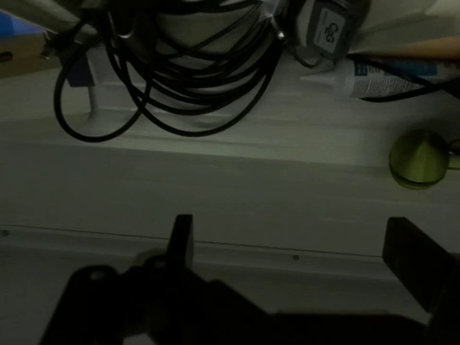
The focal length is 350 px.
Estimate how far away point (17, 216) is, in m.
0.470
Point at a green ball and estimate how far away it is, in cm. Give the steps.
Location: (417, 160)
Endpoints: (418, 129), (418, 187)
Apparent size = 187 − 129 = 58 px
Physical size ≈ 6.3 cm
Depth = focal length × physical size / apparent size = 350 × 6.3 / 58 = 38.0 cm
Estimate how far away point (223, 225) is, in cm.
45.2
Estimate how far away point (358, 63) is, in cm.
34.9
